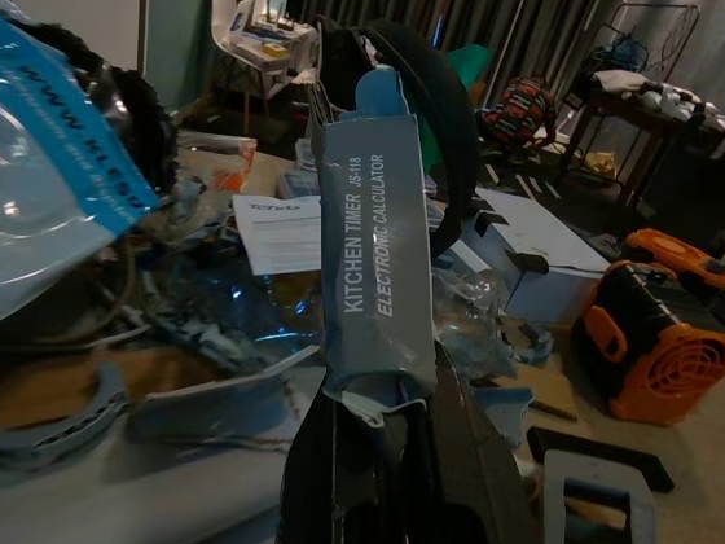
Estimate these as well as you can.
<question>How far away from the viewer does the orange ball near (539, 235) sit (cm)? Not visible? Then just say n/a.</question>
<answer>n/a</answer>
<question>i need the depth for the point at (351, 321)
Report lengths in cm.</question>
<answer>8 centimeters</answer>
<question>Give a pixel on a long flat package, and its distance along the optical axis in cm. Not visible? Then just say n/a.</question>
<answer>(378, 260), 9 centimeters</answer>
